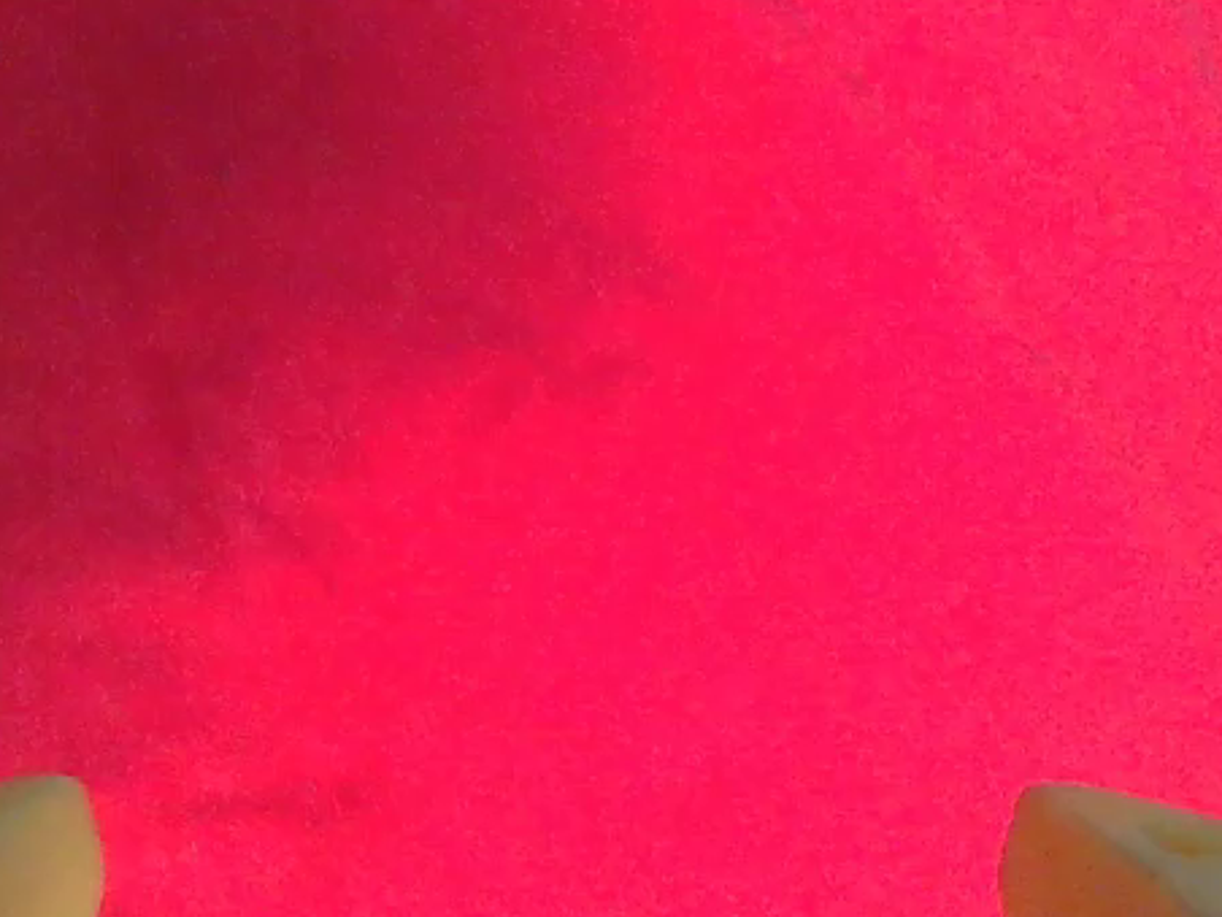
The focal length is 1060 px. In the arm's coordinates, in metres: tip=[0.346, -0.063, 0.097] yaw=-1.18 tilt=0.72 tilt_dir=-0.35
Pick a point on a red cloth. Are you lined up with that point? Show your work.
Red cloth: pixel (552, 436)
Going straight down, the gripper lands at: (280, 687)
Error right in the image ~ 0.048 m
Error up in the image ~ 0.041 m
Image right, in the arm's axes = (cos(yaw), sin(yaw)) = (cos(-1.18), sin(-1.18)) = (0.381, -0.925)
Image up, in the arm's axes = (-sin(yaw), cos(yaw)) = (0.925, 0.381)
Move = error right * image right + error up * image up = 0.048 * (0.381, -0.925) + 0.041 * (0.925, 0.381) = (0.056, -0.029) m
New position = tip + move = (0.346, -0.063) + (0.056, -0.029) = (0.402, -0.092) m
Length of the move = sqrt(0.056**2 + (-0.029)**2) = 0.063 m
Lined up (within 0.02 m)? 0.063 >= 0.02, so no
